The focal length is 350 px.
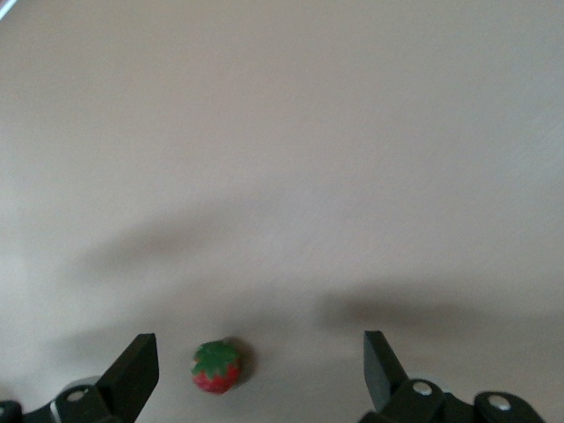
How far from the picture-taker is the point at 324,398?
20.9cm

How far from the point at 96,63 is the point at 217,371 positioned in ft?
0.950

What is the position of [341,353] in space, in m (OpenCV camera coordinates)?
(0.035, 0.083, 0.205)

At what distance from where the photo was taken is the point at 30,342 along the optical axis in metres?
0.359

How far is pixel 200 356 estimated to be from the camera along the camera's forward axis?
0.782 ft

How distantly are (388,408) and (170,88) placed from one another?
265 mm

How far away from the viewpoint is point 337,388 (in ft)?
0.676

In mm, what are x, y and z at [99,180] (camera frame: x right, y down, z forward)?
(-165, -28, 316)

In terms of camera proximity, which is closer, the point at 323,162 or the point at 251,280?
the point at 323,162

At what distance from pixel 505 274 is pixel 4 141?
1.607ft

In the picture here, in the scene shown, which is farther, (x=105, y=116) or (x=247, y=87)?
(x=105, y=116)

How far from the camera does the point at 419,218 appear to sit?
7.37 inches

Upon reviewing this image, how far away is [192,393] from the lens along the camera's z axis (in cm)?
25.6

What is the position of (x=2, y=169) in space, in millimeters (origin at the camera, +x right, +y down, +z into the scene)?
(-315, -48, 395)

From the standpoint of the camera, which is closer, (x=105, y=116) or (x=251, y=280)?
(x=251, y=280)

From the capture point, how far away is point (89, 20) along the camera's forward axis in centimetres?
32.6

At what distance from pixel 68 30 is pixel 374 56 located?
31.0 cm

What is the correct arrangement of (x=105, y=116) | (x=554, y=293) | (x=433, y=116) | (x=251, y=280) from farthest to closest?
1. (x=105, y=116)
2. (x=251, y=280)
3. (x=433, y=116)
4. (x=554, y=293)

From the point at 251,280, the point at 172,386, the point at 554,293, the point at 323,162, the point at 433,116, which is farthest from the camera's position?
the point at 172,386

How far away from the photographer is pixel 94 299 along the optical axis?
0.313 metres

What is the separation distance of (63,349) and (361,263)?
0.303m

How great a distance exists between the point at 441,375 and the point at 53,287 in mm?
349

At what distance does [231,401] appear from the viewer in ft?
0.785
